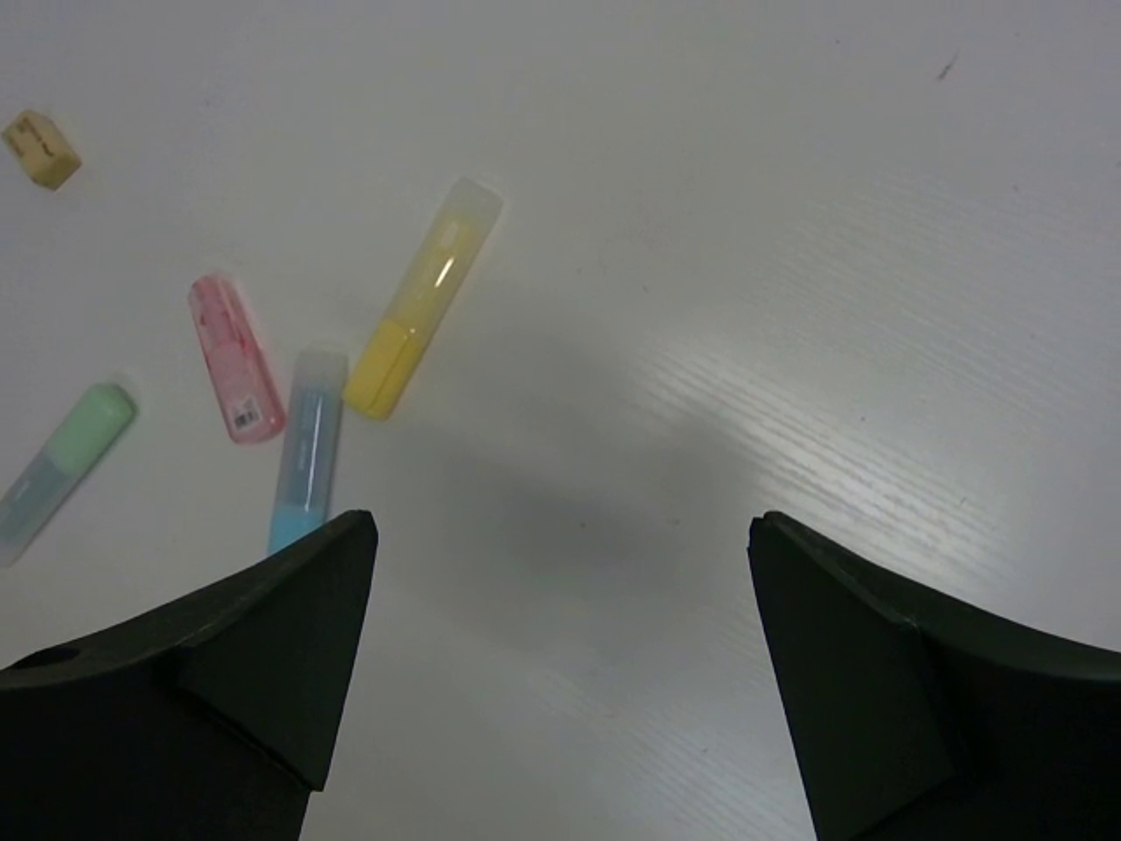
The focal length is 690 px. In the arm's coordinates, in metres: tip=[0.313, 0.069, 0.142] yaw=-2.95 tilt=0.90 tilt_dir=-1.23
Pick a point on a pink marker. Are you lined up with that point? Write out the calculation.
Pink marker: at (251, 403)
Spot straight below the gripper: (631, 490)
Gap right in the image ≈ -0.178 m
Gap up in the image ≈ 0.041 m
Image right, in the arm's axes = (cos(yaw), sin(yaw)) = (cos(-2.95), sin(-2.95)) = (-0.982, -0.190)
Image up, in the arm's axes = (-sin(yaw), cos(yaw)) = (0.190, -0.982)
Move = gap right × image right + gap up × image up = -0.178 × (-0.982, -0.190) + 0.041 × (0.190, -0.982) = (0.183, -0.006) m
New position = tip + move = (0.313, 0.069) + (0.183, -0.006) = (0.496, 0.063) m
Length of the move = √(0.183² + (-0.006)²) = 0.183 m
Lined up (within 0.02 m)? 0.183 ≥ 0.02, so no
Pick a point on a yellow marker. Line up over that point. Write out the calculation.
Yellow marker: at (458, 235)
Spot straight below the gripper: (631, 490)
Gap right in the image ≈ -0.076 m
Gap up in the image ≈ 0.114 m
Image right, in the arm's axes = (cos(yaw), sin(yaw)) = (cos(-2.95), sin(-2.95)) = (-0.982, -0.190)
Image up, in the arm's axes = (-sin(yaw), cos(yaw)) = (0.190, -0.982)
Move = gap right × image right + gap up × image up = -0.076 × (-0.982, -0.190) + 0.114 × (0.190, -0.982) = (0.096, -0.098) m
New position = tip + move = (0.313, 0.069) + (0.096, -0.098) = (0.409, -0.029) m
Length of the move = √(0.096² + (-0.098)²) = 0.137 m
Lined up before moving (within 0.02 m)? 0.137 ≥ 0.02, so no
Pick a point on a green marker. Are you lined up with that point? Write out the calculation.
Green marker: at (102, 412)
Spot straight below the gripper: (631, 490)
Gap right in the image ≈ -0.259 m
Gap up in the image ≈ 0.038 m
Image right, in the arm's axes = (cos(yaw), sin(yaw)) = (cos(-2.95), sin(-2.95)) = (-0.982, -0.190)
Image up, in the arm's axes = (-sin(yaw), cos(yaw)) = (0.190, -0.982)
Move = gap right × image right + gap up × image up = -0.259 × (-0.982, -0.190) + 0.038 × (0.190, -0.982) = (0.262, 0.012) m
New position = tip + move = (0.313, 0.069) + (0.262, 0.012) = (0.575, 0.081) m
Length of the move = √(0.262² + 0.012²) = 0.262 m
Lined up (within 0.02 m)? 0.262 ≥ 0.02, so no
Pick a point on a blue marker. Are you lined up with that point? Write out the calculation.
Blue marker: at (321, 368)
Spot straight below the gripper: (631, 490)
Gap right in the image ≈ -0.145 m
Gap up in the image ≈ 0.058 m
Image right, in the arm's axes = (cos(yaw), sin(yaw)) = (cos(-2.95), sin(-2.95)) = (-0.982, -0.190)
Image up, in the arm's axes = (-sin(yaw), cos(yaw)) = (0.190, -0.982)
Move = gap right × image right + gap up × image up = -0.145 × (-0.982, -0.190) + 0.058 × (0.190, -0.982) = (0.153, -0.029) m
New position = tip + move = (0.313, 0.069) + (0.153, -0.029) = (0.466, 0.040) m
Length of the move = √(0.153² + (-0.029)²) = 0.156 m
Lined up (within 0.02 m)? 0.156 ≥ 0.02, so no
